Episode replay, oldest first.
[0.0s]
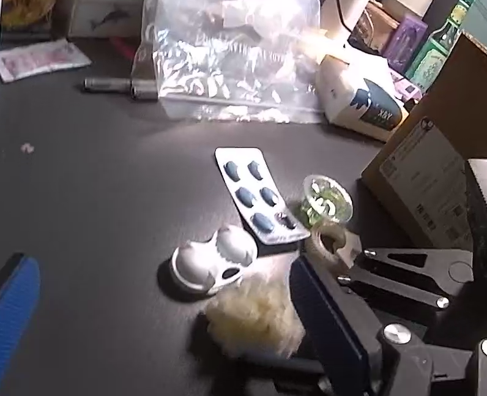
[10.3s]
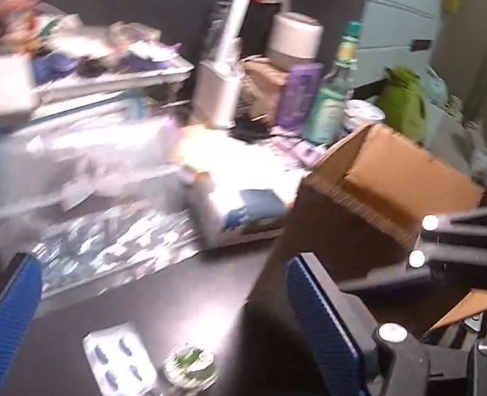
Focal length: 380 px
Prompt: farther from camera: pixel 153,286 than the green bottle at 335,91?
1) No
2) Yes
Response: 1

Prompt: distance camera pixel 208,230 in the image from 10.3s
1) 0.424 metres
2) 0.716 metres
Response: 1

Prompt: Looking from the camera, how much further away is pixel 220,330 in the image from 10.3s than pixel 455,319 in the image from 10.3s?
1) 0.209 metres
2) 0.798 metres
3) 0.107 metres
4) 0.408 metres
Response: 3

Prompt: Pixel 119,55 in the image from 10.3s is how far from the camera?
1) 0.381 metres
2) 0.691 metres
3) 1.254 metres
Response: 1

